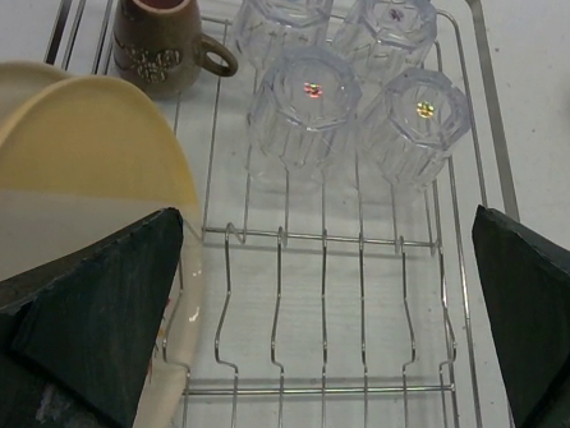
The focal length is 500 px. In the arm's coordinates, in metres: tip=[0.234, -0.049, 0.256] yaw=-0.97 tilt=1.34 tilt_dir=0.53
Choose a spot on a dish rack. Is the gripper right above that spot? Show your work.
Dish rack: pixel (346, 353)
Where the gripper would land: (238, 350)
Error right in the picture: about 0.082 m
Error up in the picture: about 0.001 m
Picture right, in the arm's axes = (cos(yaw), sin(yaw)) = (cos(-0.97), sin(-0.97)) = (0.565, -0.825)
Picture up, in the arm's axes = (-sin(yaw), cos(yaw)) = (0.825, 0.565)
Move = error right * picture right + error up * picture up = 0.082 * (0.565, -0.825) + 0.001 * (0.825, 0.565) = (0.047, -0.067) m
New position = tip + move = (0.234, -0.049) + (0.047, -0.067) = (0.281, -0.116) m
Length of the move = sqrt(0.047^2 + (-0.067)^2) = 0.082 m
Lined up (within 0.02 m)? 0.082 >= 0.02, so no
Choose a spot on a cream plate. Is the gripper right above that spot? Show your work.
Cream plate: pixel (84, 159)
Where the gripper would land: (238, 350)
Error right in the picture: about -0.094 m
Error up in the picture: about 0.064 m
Picture right, in the arm's axes = (cos(yaw), sin(yaw)) = (cos(-0.97), sin(-0.97)) = (0.565, -0.825)
Picture up, in the arm's axes = (-sin(yaw), cos(yaw)) = (0.825, 0.565)
Move = error right * picture right + error up * picture up = -0.094 * (0.565, -0.825) + 0.064 * (0.825, 0.565) = (0.000, 0.114) m
New position = tip + move = (0.234, -0.049) + (0.000, 0.114) = (0.234, 0.065) m
Length of the move = sqrt(0.000^2 + 0.114^2) = 0.114 m
Lined up (within 0.02 m)? 0.114 >= 0.02, so no
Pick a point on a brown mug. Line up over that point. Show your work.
Brown mug: pixel (161, 49)
Where the gripper would land: (238, 350)
Error right in the picture: about -0.080 m
Error up in the picture: about 0.184 m
Picture right, in the arm's axes = (cos(yaw), sin(yaw)) = (cos(-0.97), sin(-0.97)) = (0.565, -0.825)
Picture up, in the arm's axes = (-sin(yaw), cos(yaw)) = (0.825, 0.565)
Move = error right * picture right + error up * picture up = -0.080 * (0.565, -0.825) + 0.184 * (0.825, 0.565) = (0.107, 0.170) m
New position = tip + move = (0.234, -0.049) + (0.107, 0.170) = (0.341, 0.121) m
Length of the move = sqrt(0.107^2 + 0.170^2) = 0.201 m
Lined up already (within 0.02 m)? 0.201 >= 0.02, so no
